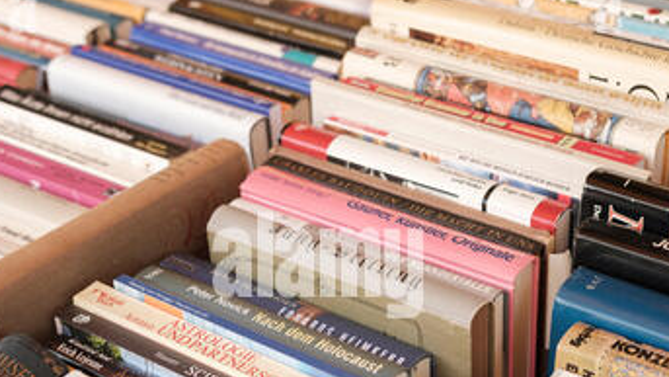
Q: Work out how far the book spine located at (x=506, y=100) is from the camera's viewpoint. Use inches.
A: approx. 43.7 in
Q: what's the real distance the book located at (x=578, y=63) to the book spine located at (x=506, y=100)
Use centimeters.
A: approx. 5.2 cm
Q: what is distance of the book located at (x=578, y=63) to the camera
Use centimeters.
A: approx. 110.9 cm
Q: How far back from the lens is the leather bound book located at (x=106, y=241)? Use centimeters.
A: approx. 106.8 cm
